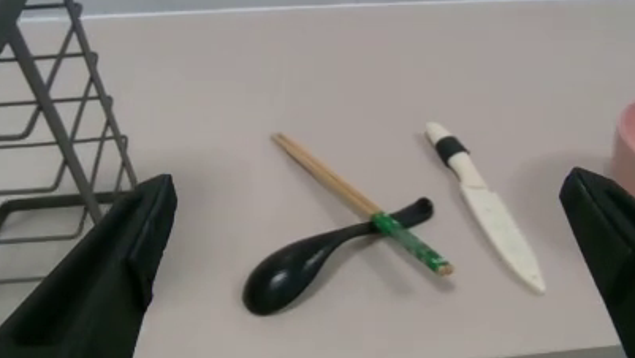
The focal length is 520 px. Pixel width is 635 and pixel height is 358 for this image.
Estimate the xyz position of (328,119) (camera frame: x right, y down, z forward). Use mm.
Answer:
(11, -58, 528)

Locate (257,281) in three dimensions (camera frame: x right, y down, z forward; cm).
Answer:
(-4.0, 6.7, 33.5)

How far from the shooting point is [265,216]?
0.411m

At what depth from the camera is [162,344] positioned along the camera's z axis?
1.041 feet

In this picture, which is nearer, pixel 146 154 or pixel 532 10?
pixel 146 154

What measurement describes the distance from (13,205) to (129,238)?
0.373 m

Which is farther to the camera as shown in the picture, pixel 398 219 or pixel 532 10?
pixel 532 10

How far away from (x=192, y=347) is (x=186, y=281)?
0.187 ft

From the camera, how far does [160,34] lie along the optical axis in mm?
702

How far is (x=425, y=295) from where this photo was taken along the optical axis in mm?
345

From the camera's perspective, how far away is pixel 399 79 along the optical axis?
0.593 meters

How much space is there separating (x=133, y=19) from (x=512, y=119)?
52.0 cm

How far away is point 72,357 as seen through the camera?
76mm

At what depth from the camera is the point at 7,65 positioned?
61.8 centimetres

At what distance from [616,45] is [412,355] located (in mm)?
569

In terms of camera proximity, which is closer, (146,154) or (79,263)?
(79,263)

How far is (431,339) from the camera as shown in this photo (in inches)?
12.49

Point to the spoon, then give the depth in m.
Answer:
(306, 265), 0.339 m
